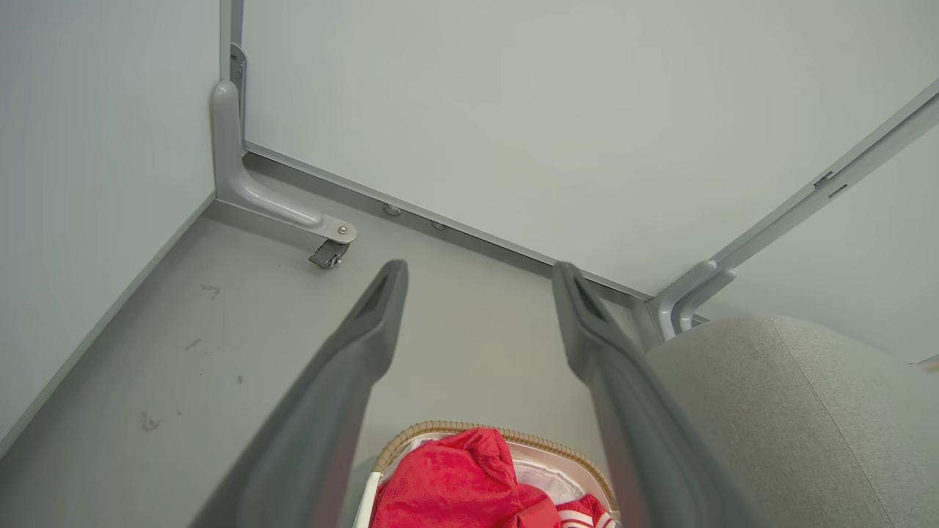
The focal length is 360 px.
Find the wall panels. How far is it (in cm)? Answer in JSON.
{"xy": [513, 110], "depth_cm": 56.0}
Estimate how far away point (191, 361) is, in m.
0.441
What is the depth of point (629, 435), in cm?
6.1
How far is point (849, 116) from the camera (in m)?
0.548
